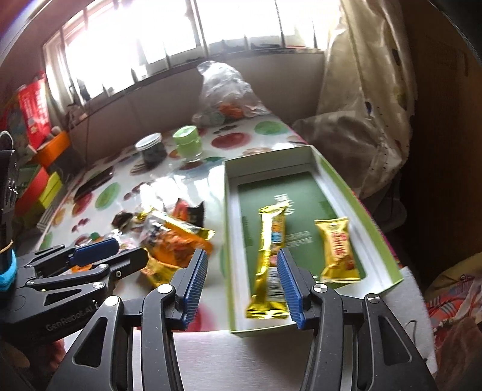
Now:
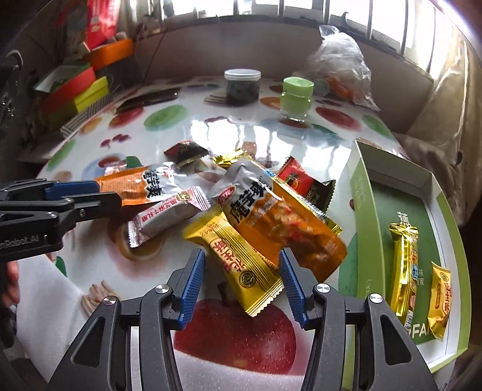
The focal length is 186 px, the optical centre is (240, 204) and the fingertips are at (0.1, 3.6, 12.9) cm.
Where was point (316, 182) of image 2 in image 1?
[189, 208]
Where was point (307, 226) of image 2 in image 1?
[183, 240]
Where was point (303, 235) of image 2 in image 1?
[181, 246]
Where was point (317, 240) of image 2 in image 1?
[190, 245]
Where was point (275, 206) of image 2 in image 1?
[166, 235]
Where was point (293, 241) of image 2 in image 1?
[177, 251]
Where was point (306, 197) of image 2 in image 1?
[187, 220]
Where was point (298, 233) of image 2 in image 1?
[179, 246]
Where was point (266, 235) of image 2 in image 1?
[165, 253]
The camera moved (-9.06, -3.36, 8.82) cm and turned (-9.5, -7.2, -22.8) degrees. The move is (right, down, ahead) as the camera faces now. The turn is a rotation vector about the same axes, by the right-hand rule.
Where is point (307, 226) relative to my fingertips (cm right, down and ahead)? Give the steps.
Match in image 1: (183, 240)
Lens distortion: too large to triangulate
Estimated depth ≈ 12.2 cm
Right of the camera ≈ 4.7 cm
Down from the camera ≈ 1.5 cm
Offset = (right, down, depth) − fingertips = (4.7, 1.5, 12.2) − (0.1, 3.6, 12.9) = (4.6, -2.1, -0.7) cm
Between the fingers? no
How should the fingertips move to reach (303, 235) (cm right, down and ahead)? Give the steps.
Match in image 1: (181, 246)
Lens distortion: too large to triangulate
Estimated depth ≈ 12.0 cm
Right of the camera ≈ 4.3 cm
Down from the camera ≈ 2.1 cm
Offset = (right, down, depth) − fingertips = (4.3, 2.1, 12.0) − (0.1, 3.6, 12.9) = (4.2, -1.5, -0.9) cm
Between the fingers? maybe
